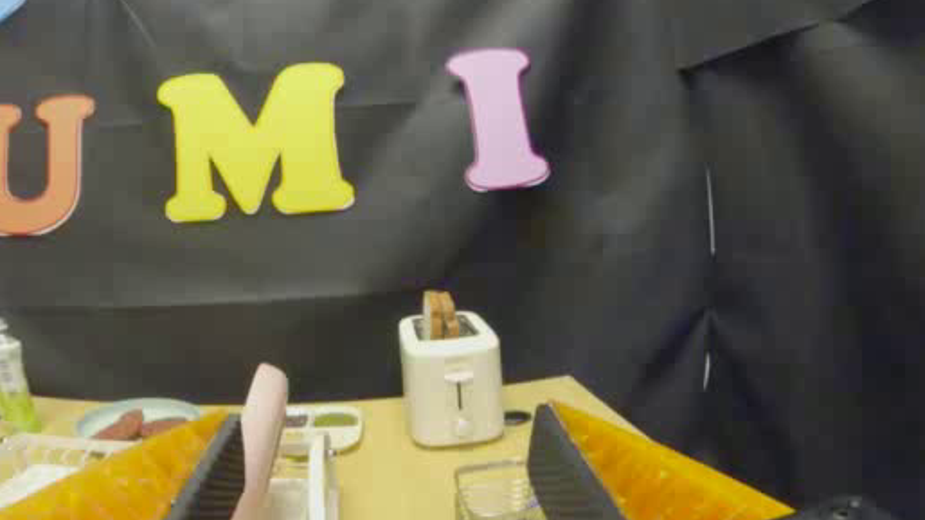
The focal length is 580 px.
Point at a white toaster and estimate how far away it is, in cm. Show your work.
Position in the image: (452, 376)
Edges: (401, 383), (500, 375)
Span in the image = √((500 - 401)² + (383 - 375)²) = 99 px
Physical span ≈ 12.5 cm
Distance from the camera = focal length · physical span / span in the image = 580 · 12.5 / 99 = 73.2 cm
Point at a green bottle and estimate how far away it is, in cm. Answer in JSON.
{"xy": [8, 375], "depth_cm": 66.8}
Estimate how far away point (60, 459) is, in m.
0.572
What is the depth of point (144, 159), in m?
0.987
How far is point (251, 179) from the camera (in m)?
1.010
